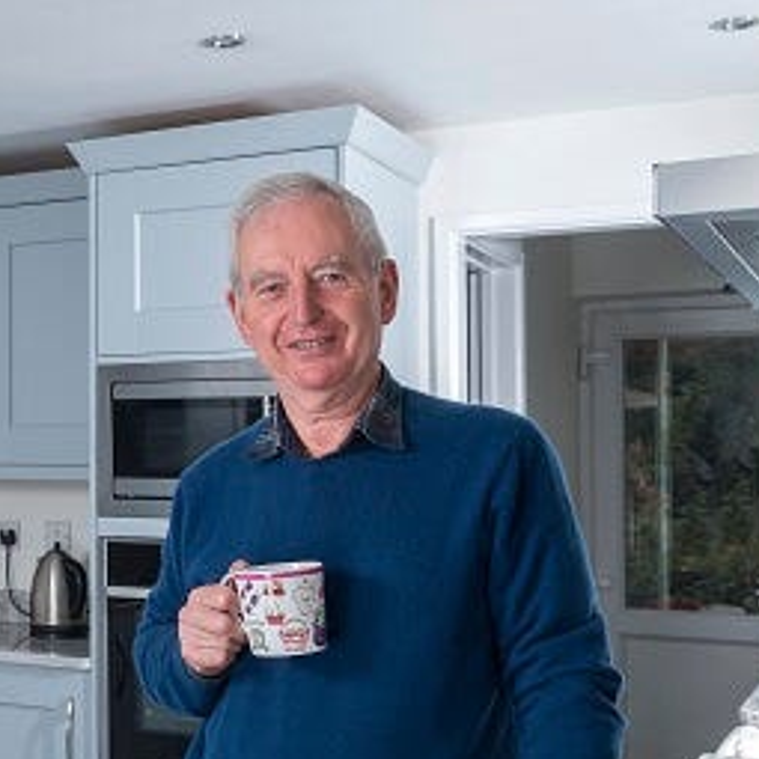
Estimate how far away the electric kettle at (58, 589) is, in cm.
351.6
